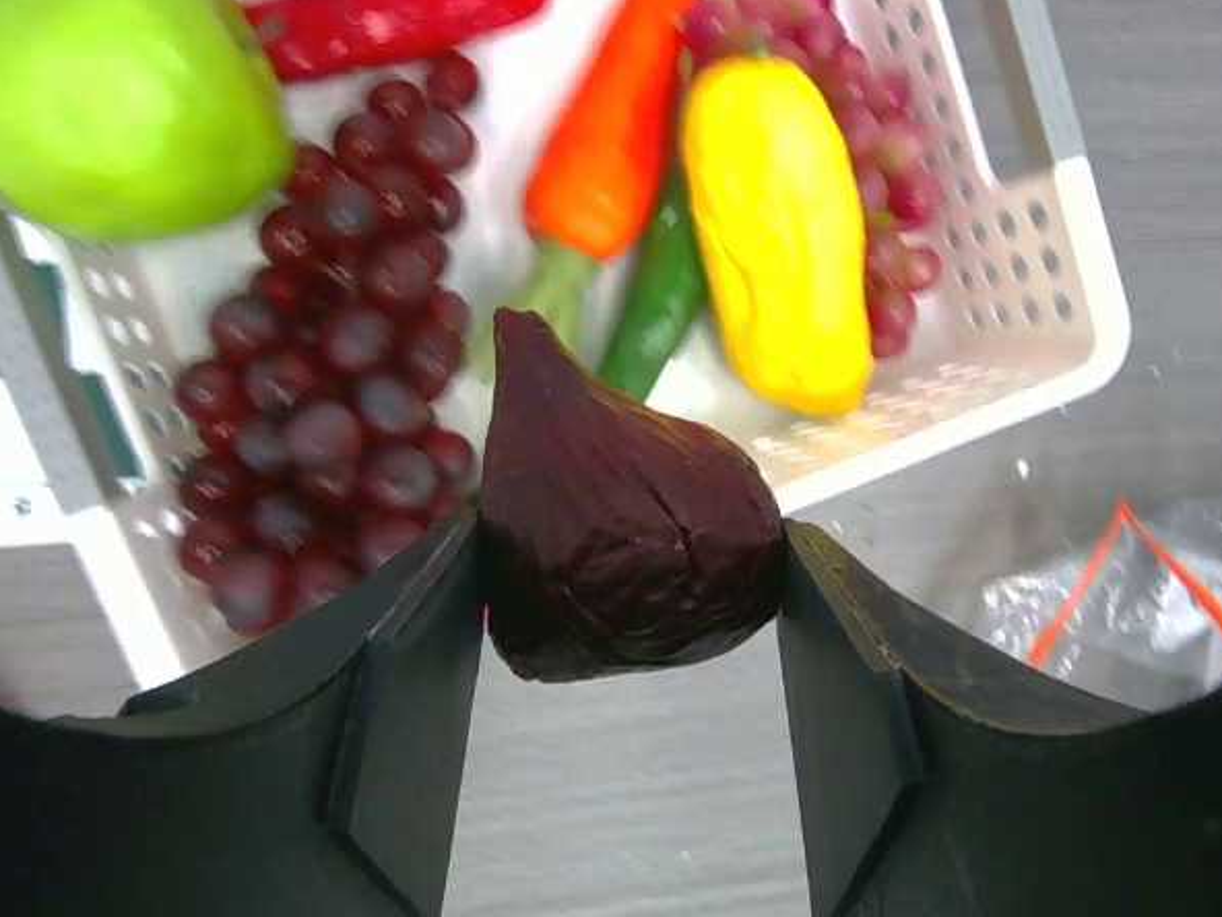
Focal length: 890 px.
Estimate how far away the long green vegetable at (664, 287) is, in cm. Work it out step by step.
True size ≈ 2.7 cm
Edges: (635, 277), (709, 303)
Size in the image = sqrt((709 - 635)^2 + (303 - 277)^2) = 78 px
Distance = focal length * true size / size in the image = 890 * 2.7 / 78 = 30.8 cm
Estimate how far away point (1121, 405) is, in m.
0.364
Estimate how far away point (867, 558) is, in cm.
35.1
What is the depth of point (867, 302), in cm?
30.6
